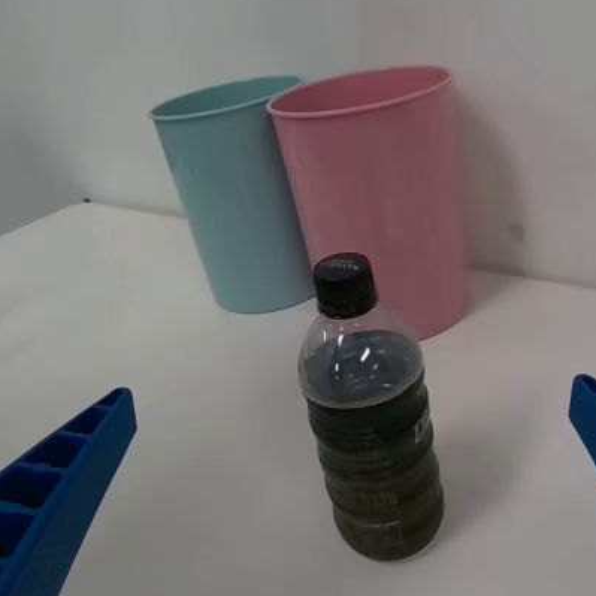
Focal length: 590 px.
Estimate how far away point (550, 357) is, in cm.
48.0
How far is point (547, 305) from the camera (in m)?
0.55
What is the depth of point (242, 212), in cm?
57.2
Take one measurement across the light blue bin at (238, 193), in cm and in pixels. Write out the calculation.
Real span ~ 26.2 cm
Edges: (225, 83), (238, 313)
Span in pixels = sqrt((238 - 225)**2 + (313 - 83)**2) = 230 px
